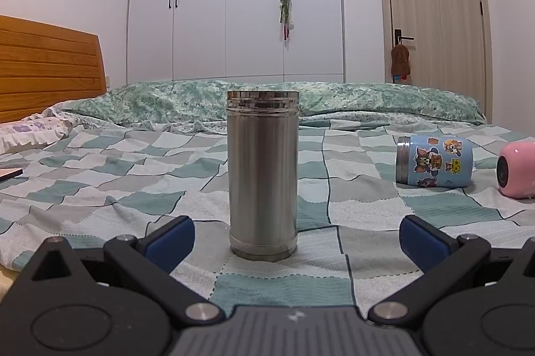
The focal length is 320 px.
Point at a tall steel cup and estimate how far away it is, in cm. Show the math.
Position in the image: (263, 174)
Edge pixels: (228, 175), (297, 176)
Span in pixels = sqrt((297 - 228)^2 + (176 - 175)^2) = 69 px
Actual span: about 6.0 cm
Depth = focal length * actual span / span in pixels = 320 * 6.0 / 69 = 27.8 cm
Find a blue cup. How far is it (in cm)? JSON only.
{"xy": [435, 166], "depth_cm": 43.5}
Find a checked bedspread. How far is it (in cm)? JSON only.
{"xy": [126, 178], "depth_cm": 53.4}
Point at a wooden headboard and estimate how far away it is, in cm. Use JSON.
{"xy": [23, 75], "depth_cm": 112.9}
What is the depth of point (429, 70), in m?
2.260
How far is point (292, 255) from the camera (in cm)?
27.0
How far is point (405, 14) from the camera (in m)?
2.207
